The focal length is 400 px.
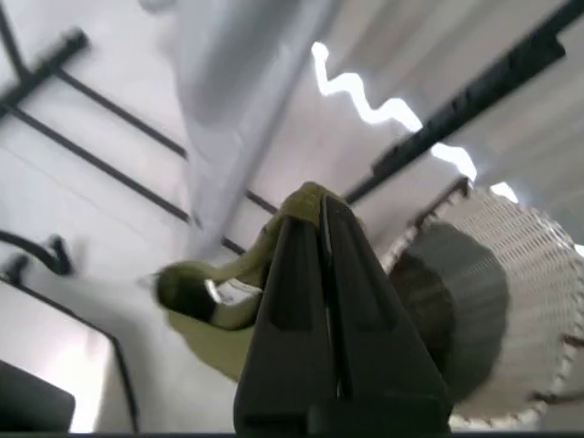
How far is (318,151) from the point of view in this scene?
45.17 inches

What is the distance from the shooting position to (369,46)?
110.2 cm

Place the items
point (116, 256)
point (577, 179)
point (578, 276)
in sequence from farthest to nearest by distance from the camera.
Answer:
point (577, 179) > point (116, 256) > point (578, 276)

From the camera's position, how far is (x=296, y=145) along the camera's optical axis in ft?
3.690

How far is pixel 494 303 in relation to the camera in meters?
0.850

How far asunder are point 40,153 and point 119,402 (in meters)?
0.605

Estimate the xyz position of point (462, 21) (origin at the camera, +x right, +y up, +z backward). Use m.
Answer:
(0.404, 0.468, -0.932)

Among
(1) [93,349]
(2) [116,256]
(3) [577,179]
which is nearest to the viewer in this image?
(1) [93,349]

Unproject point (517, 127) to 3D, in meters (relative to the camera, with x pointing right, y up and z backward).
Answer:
(0.635, 0.259, -1.114)

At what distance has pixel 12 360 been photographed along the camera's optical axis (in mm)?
517

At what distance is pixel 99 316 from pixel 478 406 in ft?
2.372

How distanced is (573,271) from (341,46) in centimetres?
81.6

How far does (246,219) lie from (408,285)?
0.448 meters

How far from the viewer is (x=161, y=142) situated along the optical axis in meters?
0.977

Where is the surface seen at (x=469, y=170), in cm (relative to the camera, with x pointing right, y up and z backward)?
(58.8, 16.0, -131.9)

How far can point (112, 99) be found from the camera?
38.14 inches

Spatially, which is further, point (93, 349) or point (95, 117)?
point (95, 117)

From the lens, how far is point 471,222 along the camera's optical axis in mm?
796

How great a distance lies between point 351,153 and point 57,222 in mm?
794

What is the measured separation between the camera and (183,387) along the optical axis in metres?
0.825

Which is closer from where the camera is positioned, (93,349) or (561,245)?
(93,349)

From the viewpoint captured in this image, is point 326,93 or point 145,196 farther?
point 326,93

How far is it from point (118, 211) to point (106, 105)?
27.9cm
